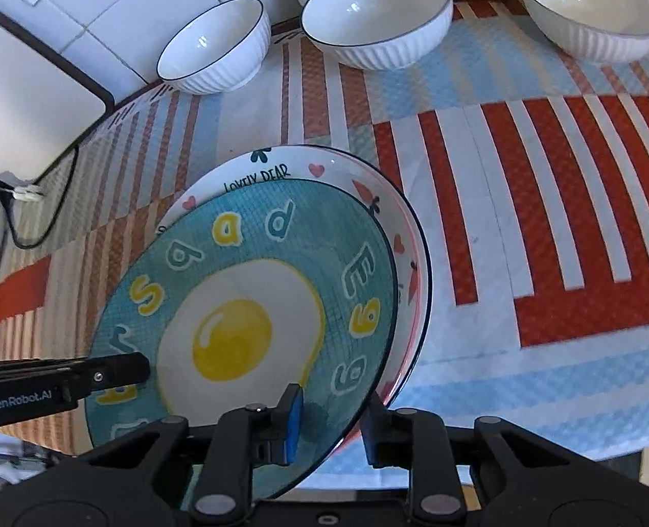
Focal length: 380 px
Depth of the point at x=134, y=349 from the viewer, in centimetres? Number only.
20.7
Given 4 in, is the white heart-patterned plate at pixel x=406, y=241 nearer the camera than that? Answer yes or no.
No.
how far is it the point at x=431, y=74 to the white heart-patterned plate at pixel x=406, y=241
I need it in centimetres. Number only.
17.6
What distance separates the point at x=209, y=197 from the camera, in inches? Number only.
9.2
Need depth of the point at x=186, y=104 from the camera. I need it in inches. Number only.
14.7
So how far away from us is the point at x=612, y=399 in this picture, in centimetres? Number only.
15.6
